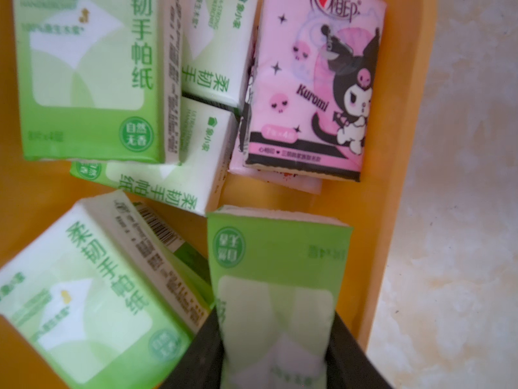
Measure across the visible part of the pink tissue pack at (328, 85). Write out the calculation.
Actual span ≈ 5.3 cm
Opposite edges: (253, 75), (372, 92)
Apparent span = √((372 − 253)² + (92 − 75)²) = 120 px
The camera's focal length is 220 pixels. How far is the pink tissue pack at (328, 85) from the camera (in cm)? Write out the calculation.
Distance = focal length × actual span / apparent span = 220 × 5.3 / 120 = 9.7 cm
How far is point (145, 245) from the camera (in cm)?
9.8
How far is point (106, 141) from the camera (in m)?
0.086
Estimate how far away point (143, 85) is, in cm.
8.5
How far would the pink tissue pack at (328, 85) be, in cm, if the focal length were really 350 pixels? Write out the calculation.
Distance = focal length × actual span / apparent span = 350 × 5.3 / 120 = 15.5 cm
